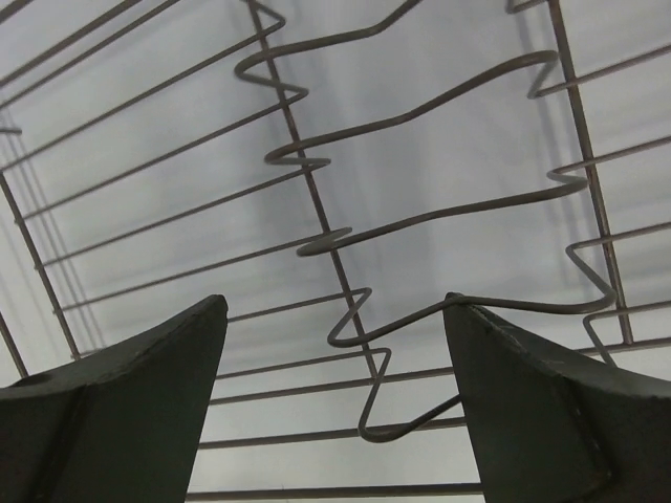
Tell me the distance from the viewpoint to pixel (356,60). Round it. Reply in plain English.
Approximately 18 centimeters.
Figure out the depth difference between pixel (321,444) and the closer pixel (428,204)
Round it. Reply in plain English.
Looks like 5 centimeters.
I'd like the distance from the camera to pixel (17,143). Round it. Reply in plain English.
Its depth is about 25 centimeters.
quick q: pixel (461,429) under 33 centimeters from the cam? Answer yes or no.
Yes.
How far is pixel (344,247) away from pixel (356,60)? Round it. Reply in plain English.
~9 centimeters
